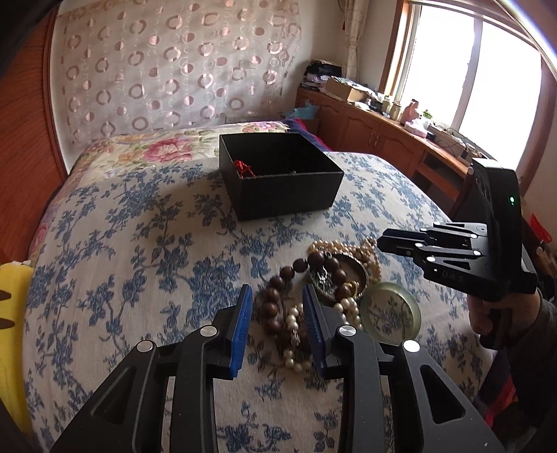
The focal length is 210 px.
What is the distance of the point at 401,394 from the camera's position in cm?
4.7

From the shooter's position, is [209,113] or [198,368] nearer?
[198,368]

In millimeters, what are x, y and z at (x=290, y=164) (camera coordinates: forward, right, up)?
(333, 19, 117)

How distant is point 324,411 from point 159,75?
7.050 feet

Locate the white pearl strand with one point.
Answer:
(292, 335)

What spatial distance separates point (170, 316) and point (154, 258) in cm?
6.7

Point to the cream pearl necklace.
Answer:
(348, 249)

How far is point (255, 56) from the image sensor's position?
145.3 cm

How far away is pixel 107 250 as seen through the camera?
0.179 m

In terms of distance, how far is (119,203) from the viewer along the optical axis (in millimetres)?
231

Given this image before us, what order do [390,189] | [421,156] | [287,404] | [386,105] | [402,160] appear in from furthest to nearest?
[386,105] > [402,160] > [421,156] > [390,189] > [287,404]

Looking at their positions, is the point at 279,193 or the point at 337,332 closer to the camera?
the point at 337,332

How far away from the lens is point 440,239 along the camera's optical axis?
0.187 metres

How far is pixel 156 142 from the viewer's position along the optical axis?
99.2cm

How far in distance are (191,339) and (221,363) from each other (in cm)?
1.4

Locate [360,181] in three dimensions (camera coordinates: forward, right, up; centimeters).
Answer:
(35.3, 14.5, 10.0)

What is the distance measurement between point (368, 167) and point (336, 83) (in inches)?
63.92

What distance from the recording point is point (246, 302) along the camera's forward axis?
10.1cm

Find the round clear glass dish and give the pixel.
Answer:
(391,314)

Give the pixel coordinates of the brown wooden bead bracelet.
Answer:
(275, 314)

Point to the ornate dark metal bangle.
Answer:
(343, 279)

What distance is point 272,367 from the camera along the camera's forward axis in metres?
0.139

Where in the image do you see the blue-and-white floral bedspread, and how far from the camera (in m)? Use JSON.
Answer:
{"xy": [139, 244], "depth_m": 0.193}
